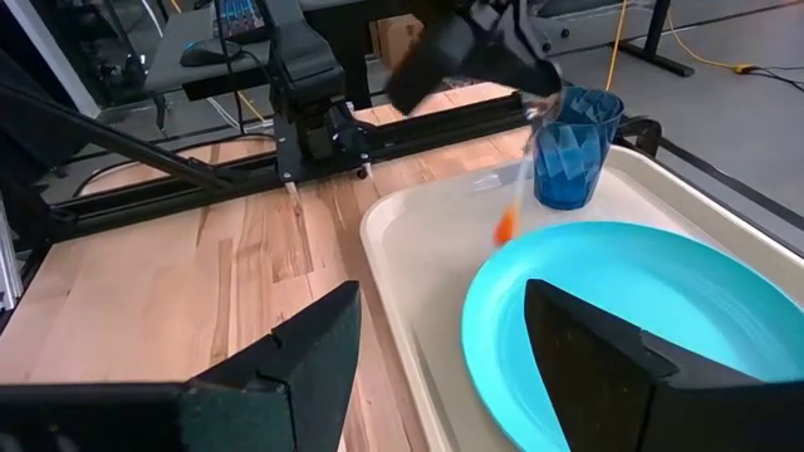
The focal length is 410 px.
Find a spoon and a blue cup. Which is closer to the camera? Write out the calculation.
Spoon: at (514, 200), depth ≈ 48.2 cm
Blue cup: at (577, 148), depth ≈ 38.6 cm
Depths: 38.6 < 48.2
Closer to the camera: blue cup
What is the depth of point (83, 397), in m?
0.03
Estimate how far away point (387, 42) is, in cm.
311.6
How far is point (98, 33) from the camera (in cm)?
273.6
